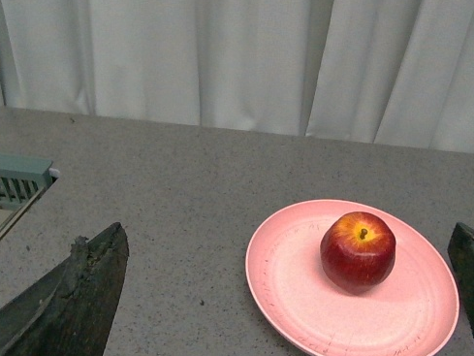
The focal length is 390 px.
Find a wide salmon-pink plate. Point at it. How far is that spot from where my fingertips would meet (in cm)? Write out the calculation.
Where the fingertips would meet: at (287, 235), depth ≈ 10.2 cm
Wide salmon-pink plate: at (390, 328), depth ≈ 39.1 cm
Ahead = object depth - fingertip depth = 39.1 - 10.2 = 28.9 cm
Right of the fingertips ≈ 13.4 cm
Down from the fingertips ≈ 14.8 cm
Straight-line distance = sqrt(ahead^2 + right^2 + down^2) = sqrt(28.9^2 + 13.4^2 + 14.8^2) = 35.1 cm
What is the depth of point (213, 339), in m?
0.376
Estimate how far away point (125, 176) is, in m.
0.598
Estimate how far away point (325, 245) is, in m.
0.410
